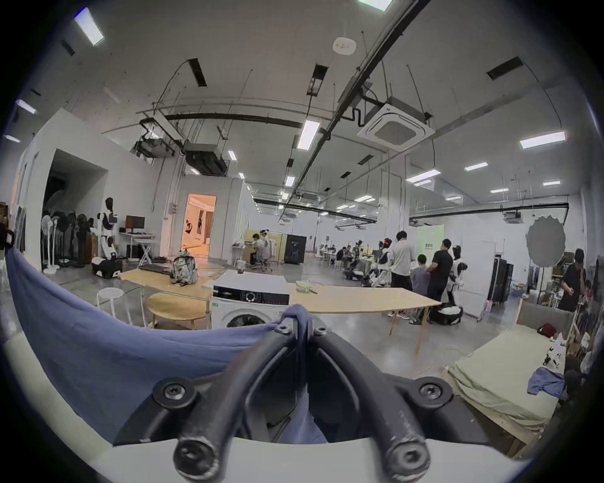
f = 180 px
**Question:** If I'm looking through this camera, how far away is the surface at (190, 220)?
**Answer:** About 5.95 m from the camera.

**Question:** In this picture, how far from the camera is the surface at (217, 232)?
**Answer:** Depth: 5.74 m.

**Question:** Please tell me the depth of the surface at (244, 258) as seen from the camera.
**Answer:** It's about 6.46 m away.

**Question:** quick check: the surface at (359, 262) or the surface at (350, 94) closer to cam?
**Answer:** Pretty sure it's the surface at (350, 94).

**Question:** Can you tell how far the surface at (187, 216) is from the camera?
**Answer:** Close to 5.90 m.

